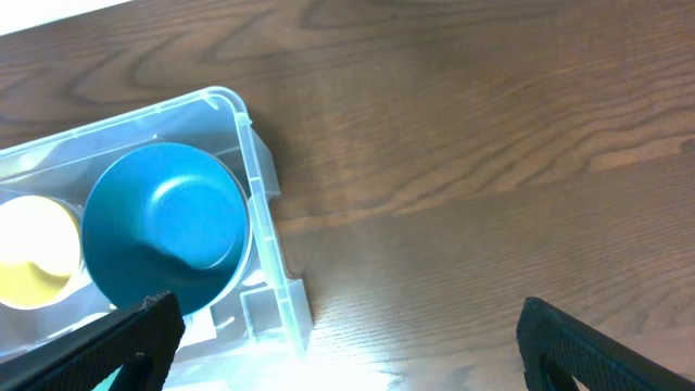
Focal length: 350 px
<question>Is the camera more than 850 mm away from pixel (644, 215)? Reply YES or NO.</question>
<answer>NO</answer>
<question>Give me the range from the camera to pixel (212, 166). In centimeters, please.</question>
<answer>34.8 cm</answer>
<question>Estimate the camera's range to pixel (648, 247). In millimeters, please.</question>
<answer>380 mm</answer>
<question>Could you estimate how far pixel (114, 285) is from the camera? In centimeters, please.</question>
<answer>34.1 cm</answer>
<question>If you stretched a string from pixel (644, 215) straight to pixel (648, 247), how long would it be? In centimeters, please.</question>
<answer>3.4 cm</answer>
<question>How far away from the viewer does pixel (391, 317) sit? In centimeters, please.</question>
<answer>40.1 cm</answer>
